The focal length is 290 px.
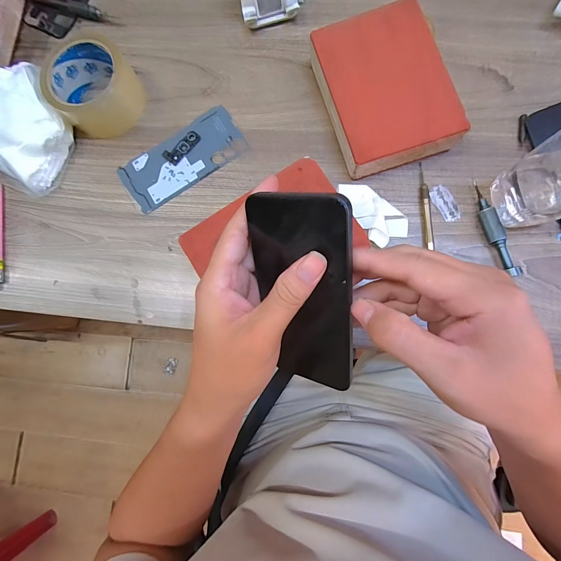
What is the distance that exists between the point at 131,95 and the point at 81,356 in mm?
1076

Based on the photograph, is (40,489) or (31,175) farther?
(40,489)

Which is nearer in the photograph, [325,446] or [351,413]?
[325,446]

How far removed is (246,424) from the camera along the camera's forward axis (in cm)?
44.0

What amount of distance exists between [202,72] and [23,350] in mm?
1292

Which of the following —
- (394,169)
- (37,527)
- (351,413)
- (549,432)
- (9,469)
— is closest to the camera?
(549,432)

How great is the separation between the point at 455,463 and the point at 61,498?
4.461 feet

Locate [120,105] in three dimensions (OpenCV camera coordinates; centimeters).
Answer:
(-18.8, -20.5, 34.5)

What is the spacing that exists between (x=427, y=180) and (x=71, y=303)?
0.430 meters

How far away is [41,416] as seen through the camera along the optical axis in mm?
1075

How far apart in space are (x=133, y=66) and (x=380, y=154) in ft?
1.080

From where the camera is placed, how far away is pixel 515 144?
0.315 m

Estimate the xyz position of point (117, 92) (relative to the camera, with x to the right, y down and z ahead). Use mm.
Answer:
(-186, -215, 335)

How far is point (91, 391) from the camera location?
1.066 meters

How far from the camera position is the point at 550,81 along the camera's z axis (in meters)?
0.320

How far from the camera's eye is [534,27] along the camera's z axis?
0.330 meters

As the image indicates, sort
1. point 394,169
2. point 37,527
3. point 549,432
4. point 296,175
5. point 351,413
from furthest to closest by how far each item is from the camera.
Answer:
1. point 37,527
2. point 351,413
3. point 394,169
4. point 296,175
5. point 549,432

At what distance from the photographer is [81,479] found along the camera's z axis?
1.081 meters

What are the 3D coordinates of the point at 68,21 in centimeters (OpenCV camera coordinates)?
(-28.4, -34.7, 39.3)

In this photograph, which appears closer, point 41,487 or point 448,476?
point 448,476

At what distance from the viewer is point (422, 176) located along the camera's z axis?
0.321 meters

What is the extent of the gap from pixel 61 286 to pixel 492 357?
1.385ft

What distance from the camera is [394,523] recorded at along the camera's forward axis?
10.40 inches
